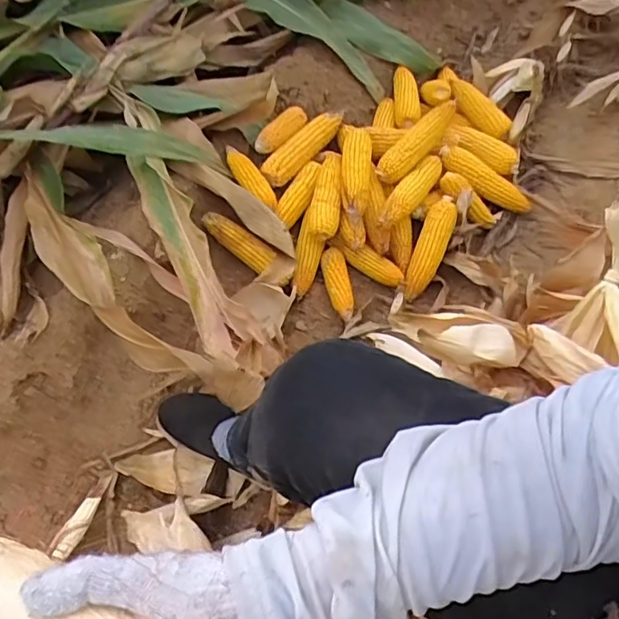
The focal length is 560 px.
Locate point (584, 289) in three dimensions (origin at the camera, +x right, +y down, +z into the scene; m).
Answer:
(0.355, -0.027, 0.729)

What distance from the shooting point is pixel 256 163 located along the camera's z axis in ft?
3.604

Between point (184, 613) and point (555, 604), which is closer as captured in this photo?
point (184, 613)

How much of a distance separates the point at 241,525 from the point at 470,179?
2.508 ft

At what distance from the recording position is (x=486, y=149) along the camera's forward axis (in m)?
1.135

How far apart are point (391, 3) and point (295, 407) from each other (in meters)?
1.184

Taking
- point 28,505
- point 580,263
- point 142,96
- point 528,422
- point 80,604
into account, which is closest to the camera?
point 80,604

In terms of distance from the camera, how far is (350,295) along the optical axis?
1.005 metres

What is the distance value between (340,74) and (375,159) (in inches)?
8.22

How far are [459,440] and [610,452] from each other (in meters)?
0.091

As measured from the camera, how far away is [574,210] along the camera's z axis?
115.3 cm

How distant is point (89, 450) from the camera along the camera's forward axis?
880mm

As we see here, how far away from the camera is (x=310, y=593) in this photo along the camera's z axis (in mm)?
324

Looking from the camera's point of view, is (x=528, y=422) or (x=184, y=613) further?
(x=528, y=422)

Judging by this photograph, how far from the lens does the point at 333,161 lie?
1090 millimetres

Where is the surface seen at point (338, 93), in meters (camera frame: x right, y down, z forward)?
(0.062, -0.455, 1.186)

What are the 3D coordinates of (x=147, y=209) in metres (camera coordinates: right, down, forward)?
(-0.280, -0.173, 0.973)

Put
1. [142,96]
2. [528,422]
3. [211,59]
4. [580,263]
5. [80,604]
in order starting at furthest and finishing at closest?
[211,59] → [142,96] → [580,263] → [528,422] → [80,604]

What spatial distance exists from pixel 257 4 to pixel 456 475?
44.74 inches

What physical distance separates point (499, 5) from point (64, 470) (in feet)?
4.526

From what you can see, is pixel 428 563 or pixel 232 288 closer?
pixel 428 563

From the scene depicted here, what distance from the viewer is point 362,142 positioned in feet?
3.530

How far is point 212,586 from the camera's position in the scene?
12.61 inches
